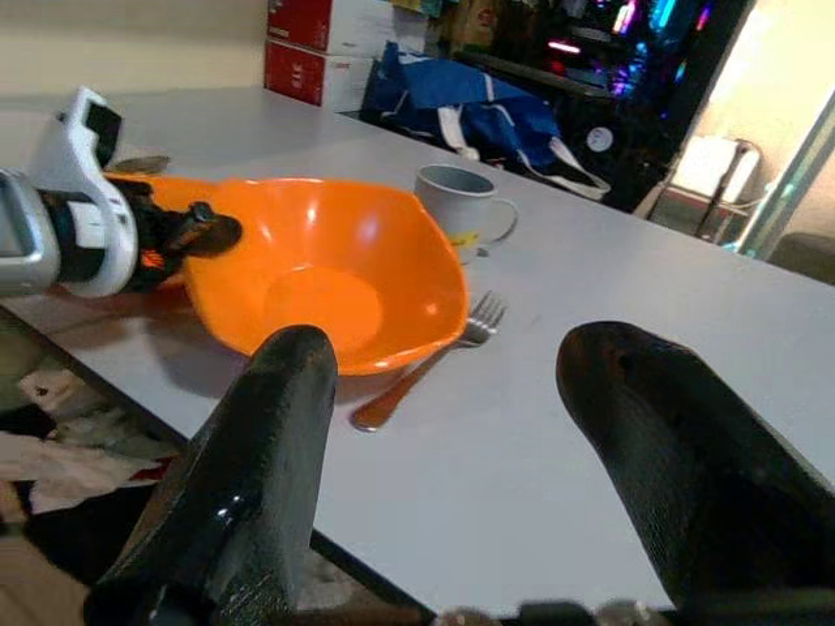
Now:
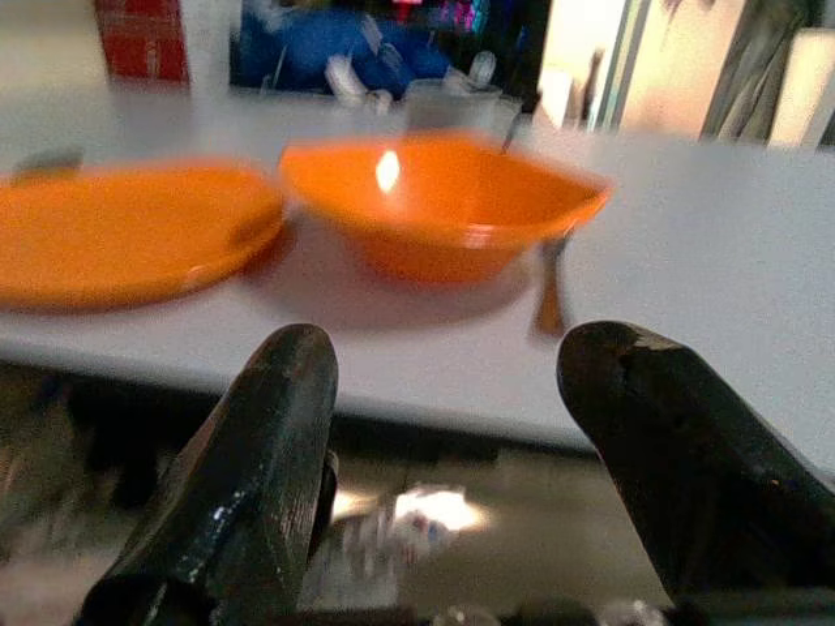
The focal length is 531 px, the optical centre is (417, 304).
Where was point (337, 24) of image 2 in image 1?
[457, 74]
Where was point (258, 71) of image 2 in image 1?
[380, 105]
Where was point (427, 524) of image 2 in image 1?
hidden
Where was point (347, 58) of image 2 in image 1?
[457, 110]
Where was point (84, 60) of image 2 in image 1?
[246, 71]
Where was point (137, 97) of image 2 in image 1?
[269, 109]
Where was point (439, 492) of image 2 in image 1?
hidden
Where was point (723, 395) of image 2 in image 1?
on the gripper
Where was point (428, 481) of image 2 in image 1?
hidden
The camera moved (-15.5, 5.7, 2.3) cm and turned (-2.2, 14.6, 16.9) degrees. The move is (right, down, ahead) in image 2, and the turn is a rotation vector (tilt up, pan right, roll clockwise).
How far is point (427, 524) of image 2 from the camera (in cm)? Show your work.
Same point in image 1: hidden, so can't triangulate
Estimated depth ≈ 94.8 cm
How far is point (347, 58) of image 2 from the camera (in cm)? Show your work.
Same point in image 1: (457, 110)
Lens distortion: small
Without the rotation = (457, 110) rotated by (2.2, -14.6, -16.9) degrees = (258, 98)
Disparity in x = 258 - 347 = -89 px
Pixels from centre = 258 - 417 = -159 px
Depth = (focal length × move right - pixels from centre × move ahead) / disparity = (531 × (-15.5) - (-159) × 2.3) / (-89) = (-8230.5 - (-365.7)) / (-89) = -7864.8 / (-89) = 88.4 cm
